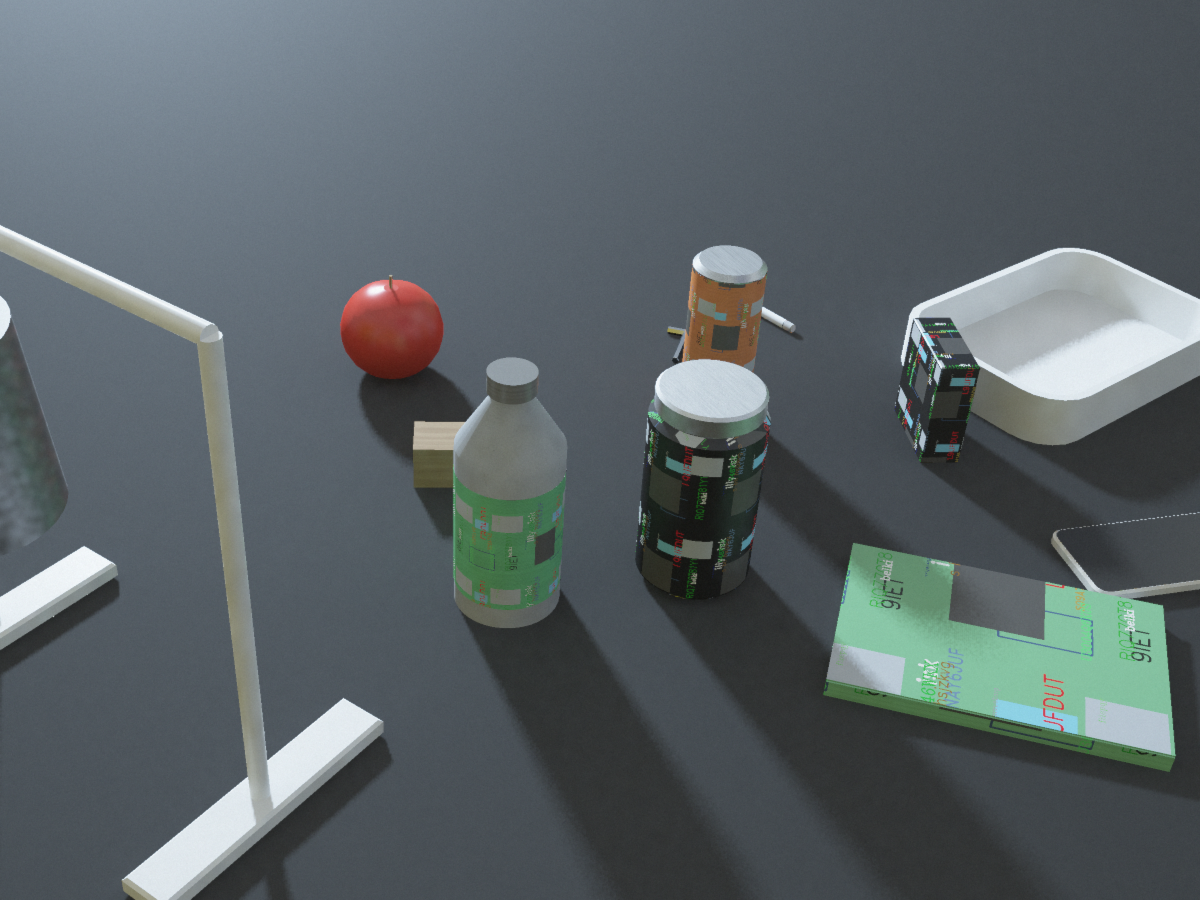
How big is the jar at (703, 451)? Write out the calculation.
Actual size: about 15.1 cm
Edges: (683, 597), (717, 360)
Apparent size = sqrt((717 - 683)^2 + (597 - 360)^2) = 239 px
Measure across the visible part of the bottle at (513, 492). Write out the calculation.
Actual size: about 6.5 cm
Edges: (454, 492), (564, 492)
Apparent size = 564 - 454 = 110 px
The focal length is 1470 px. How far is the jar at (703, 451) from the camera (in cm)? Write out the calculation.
Depth = focal length * actual size / apparent size = 1470 * 15.1 / 239 = 92.9 cm
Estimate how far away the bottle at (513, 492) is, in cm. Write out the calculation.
Depth = focal length * actual size / apparent size = 1470 * 6.5 / 110 = 86.9 cm
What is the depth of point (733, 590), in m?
0.952
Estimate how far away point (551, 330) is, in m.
1.209
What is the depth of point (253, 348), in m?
1.160
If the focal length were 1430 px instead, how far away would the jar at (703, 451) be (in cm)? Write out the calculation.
Depth = focal length * actual size / apparent size = 1430 * 15.1 / 239 = 90.3 cm
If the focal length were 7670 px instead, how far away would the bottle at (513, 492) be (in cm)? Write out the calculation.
Depth = focal length * actual size / apparent size = 7670 * 6.5 / 110 = 453.2 cm
